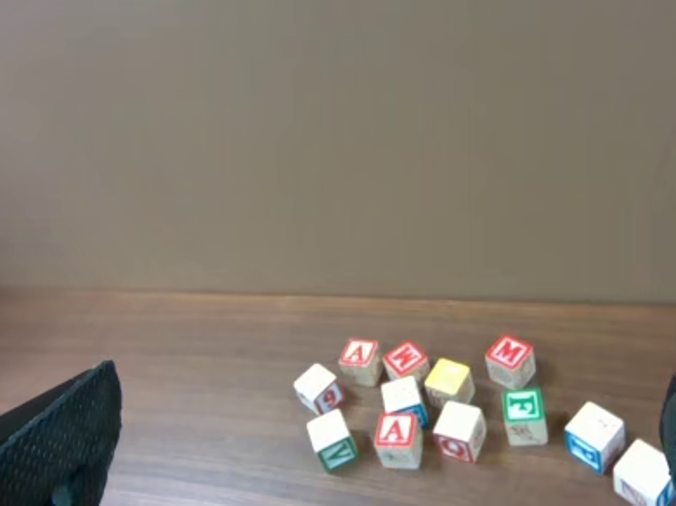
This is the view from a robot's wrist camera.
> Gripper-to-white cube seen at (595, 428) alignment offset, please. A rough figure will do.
right: 15 cm, down: 25 cm
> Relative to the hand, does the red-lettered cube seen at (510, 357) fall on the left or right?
right
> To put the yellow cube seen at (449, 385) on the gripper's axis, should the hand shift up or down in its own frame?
down
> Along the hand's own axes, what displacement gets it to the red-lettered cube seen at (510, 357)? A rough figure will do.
right: 10 cm, down: 25 cm, forward: 30 cm
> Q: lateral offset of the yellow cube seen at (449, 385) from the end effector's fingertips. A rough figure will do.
right: 5 cm
